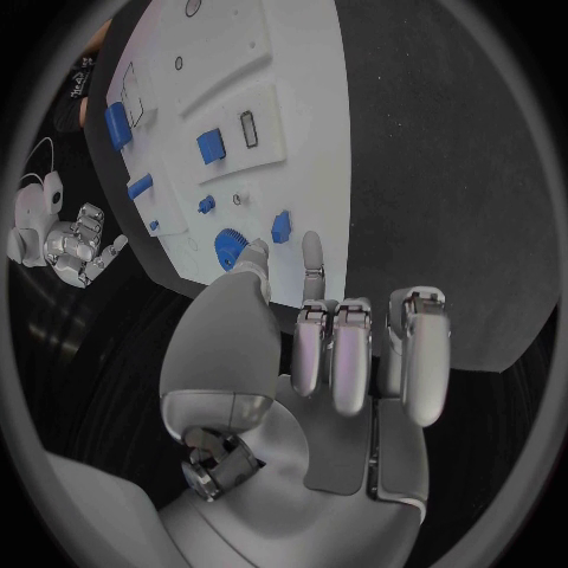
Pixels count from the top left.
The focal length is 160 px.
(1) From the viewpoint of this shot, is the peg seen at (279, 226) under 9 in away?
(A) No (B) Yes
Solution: (B)
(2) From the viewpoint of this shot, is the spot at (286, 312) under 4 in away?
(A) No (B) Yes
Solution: (A)
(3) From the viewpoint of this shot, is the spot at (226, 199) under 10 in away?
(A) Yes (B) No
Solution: (A)
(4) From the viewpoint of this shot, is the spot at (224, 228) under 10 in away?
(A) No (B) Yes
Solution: (B)
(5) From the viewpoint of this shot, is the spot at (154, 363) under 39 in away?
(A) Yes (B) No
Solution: (A)
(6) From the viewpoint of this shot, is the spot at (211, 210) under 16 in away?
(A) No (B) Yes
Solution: (B)
